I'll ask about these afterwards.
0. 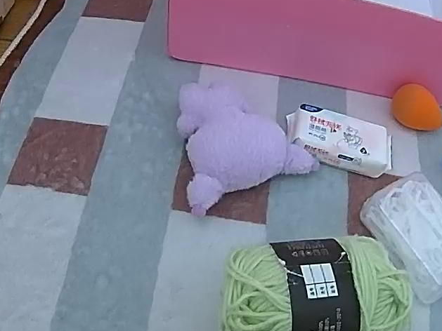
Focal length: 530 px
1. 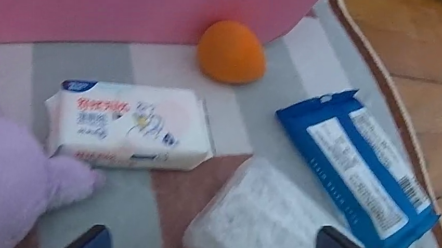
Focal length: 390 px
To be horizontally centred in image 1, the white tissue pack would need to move right.
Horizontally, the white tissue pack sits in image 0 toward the right.
